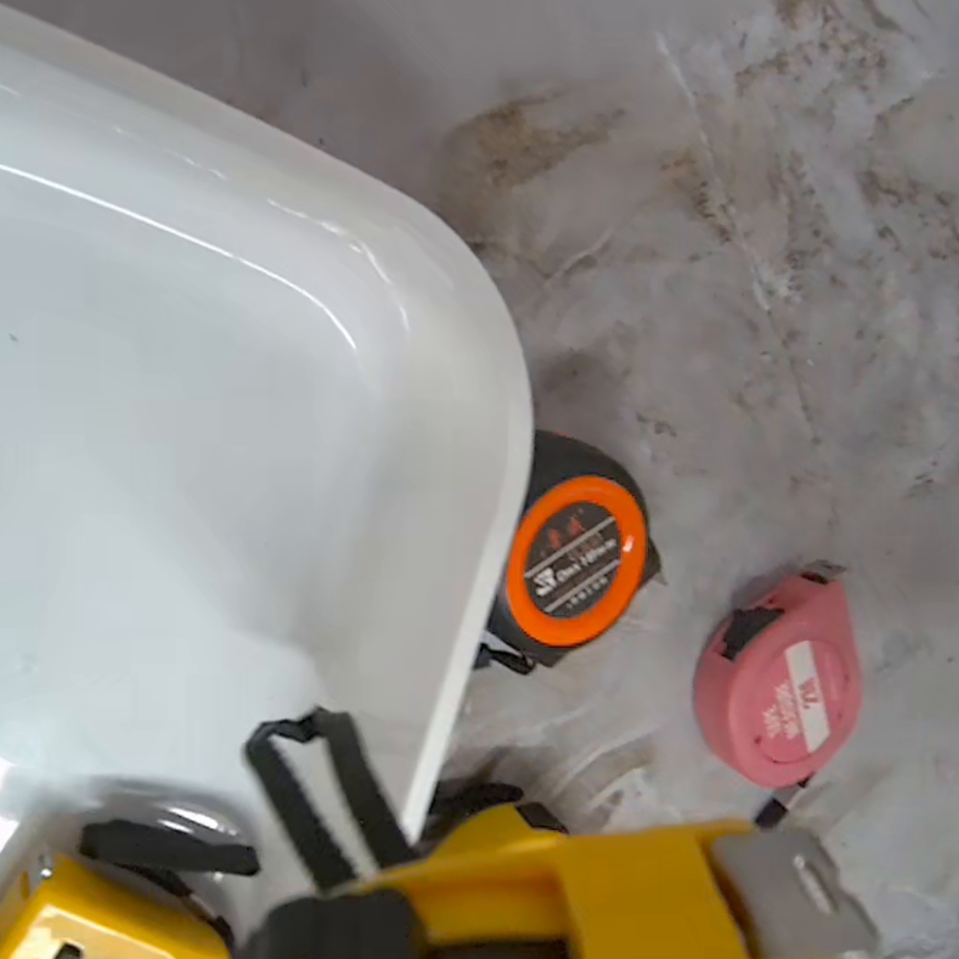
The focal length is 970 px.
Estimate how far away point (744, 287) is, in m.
0.304
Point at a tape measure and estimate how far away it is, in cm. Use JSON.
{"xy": [578, 554], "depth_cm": 25.6}
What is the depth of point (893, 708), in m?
0.377
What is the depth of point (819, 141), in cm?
30.4
